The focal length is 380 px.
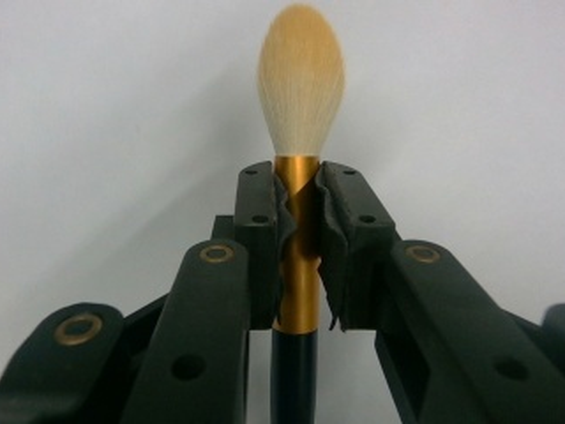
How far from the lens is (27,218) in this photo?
0.132 metres

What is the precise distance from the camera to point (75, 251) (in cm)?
13.1

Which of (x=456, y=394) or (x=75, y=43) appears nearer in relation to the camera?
(x=456, y=394)

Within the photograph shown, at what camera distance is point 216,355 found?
0.174 feet

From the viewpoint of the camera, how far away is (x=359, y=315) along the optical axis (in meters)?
0.086

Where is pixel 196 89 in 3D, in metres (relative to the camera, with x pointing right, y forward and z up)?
(-0.031, 0.139, 0.045)

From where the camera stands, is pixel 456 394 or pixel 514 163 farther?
pixel 514 163

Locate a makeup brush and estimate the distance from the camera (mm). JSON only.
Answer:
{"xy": [297, 265], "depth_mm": 100}

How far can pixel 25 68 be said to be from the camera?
0.451 ft

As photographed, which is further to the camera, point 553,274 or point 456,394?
point 553,274

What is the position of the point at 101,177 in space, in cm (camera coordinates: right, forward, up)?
(-6.5, 13.4, 1.2)

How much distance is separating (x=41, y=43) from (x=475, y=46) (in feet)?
0.531

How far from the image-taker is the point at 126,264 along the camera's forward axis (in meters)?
0.132

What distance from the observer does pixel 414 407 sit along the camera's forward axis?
0.224ft

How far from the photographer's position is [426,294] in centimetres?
6.6

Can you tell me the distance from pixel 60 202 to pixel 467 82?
154 mm

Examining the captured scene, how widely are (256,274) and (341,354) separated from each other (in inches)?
2.63

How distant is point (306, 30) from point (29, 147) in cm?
10.7
